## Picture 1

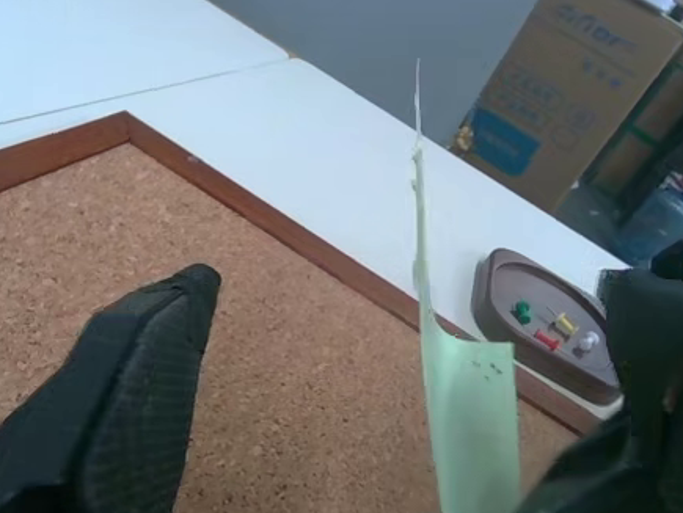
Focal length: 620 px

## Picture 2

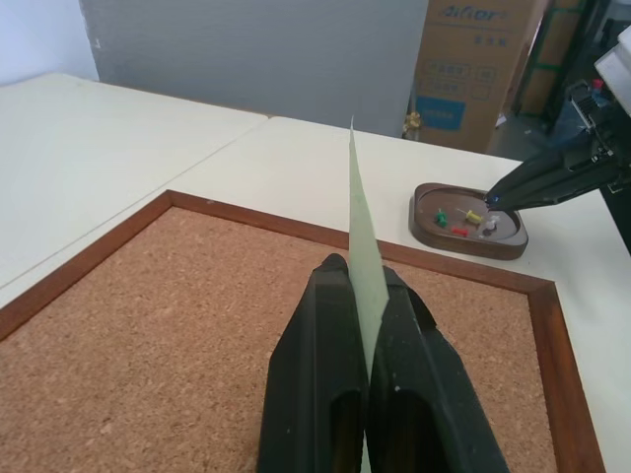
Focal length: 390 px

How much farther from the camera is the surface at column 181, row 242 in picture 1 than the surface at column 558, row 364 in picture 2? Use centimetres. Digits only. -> 4.3
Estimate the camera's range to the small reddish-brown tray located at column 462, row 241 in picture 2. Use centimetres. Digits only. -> 28.5
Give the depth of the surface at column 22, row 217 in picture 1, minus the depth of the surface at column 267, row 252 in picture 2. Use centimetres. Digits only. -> -4.9
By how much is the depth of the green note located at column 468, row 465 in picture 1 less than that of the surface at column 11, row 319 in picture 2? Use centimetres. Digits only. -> 9.1
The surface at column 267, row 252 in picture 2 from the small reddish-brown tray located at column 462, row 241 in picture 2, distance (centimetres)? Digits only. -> 14.3
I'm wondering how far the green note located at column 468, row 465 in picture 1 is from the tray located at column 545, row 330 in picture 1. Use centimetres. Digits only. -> 23.1
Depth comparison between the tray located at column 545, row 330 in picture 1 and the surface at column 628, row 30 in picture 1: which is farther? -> surface at column 628, row 30 in picture 1
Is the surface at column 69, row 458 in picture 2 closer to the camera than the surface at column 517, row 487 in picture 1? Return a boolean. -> False
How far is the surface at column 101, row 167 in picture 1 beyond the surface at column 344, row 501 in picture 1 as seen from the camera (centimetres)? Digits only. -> 7.4
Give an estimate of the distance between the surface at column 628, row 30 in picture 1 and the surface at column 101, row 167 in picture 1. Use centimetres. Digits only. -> 121.0
